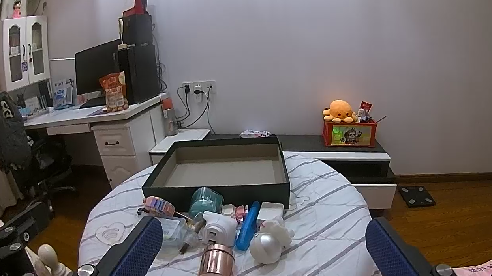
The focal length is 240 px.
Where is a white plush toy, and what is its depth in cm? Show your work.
Position in the image: (272, 237)
Edges: (258, 230), (282, 250)
Span in pixels = sqrt((282 - 258)^2 + (250 - 230)^2) = 31 px
True span: about 4.3 cm
Depth = focal length * true span / span in pixels = 240 * 4.3 / 31 = 33.3 cm
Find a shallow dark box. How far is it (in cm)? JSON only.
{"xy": [246, 171], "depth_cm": 58.3}
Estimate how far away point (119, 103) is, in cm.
121.9
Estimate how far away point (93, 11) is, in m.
1.426
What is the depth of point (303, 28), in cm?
140.5
